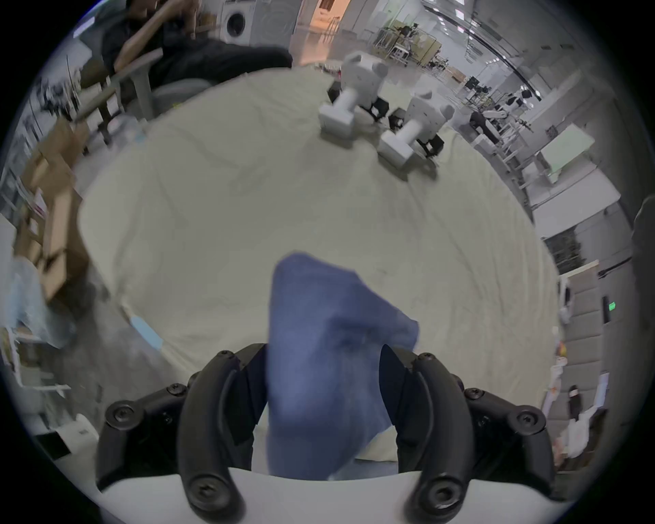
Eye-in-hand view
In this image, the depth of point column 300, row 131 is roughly 33.8 cm.
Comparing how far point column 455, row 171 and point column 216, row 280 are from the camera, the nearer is point column 216, row 280.
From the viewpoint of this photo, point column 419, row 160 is 41.1 cm away.
